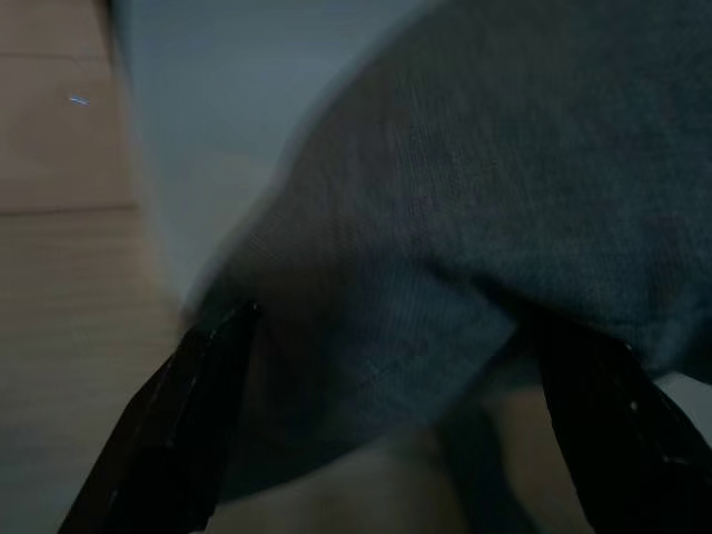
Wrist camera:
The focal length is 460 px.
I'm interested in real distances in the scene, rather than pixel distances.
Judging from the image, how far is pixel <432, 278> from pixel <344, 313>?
21 millimetres
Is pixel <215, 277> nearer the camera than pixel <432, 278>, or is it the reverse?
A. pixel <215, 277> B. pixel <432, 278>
B. pixel <432, 278>
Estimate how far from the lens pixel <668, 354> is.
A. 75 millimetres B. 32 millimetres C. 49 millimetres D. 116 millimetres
A. 75 millimetres
